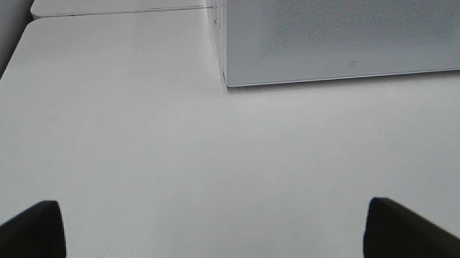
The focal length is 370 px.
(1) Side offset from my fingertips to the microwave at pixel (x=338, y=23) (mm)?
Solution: 158 millimeters to the right, roughly.
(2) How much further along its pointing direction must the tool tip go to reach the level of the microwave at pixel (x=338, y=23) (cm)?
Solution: Around 37.7 centimeters forward.
